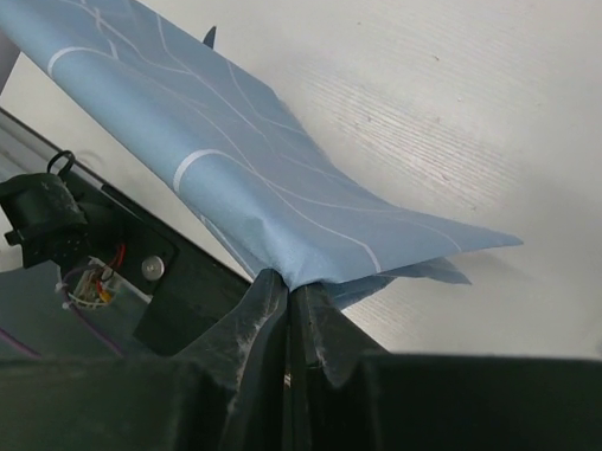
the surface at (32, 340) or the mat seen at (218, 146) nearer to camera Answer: mat seen at (218, 146)
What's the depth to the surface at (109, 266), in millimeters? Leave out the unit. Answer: 564
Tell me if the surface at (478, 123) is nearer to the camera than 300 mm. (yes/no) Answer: No
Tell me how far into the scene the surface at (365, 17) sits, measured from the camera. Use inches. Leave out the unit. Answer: 19.3
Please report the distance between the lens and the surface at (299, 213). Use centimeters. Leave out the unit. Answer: 16.2
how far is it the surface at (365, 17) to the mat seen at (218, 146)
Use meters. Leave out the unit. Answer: 0.385
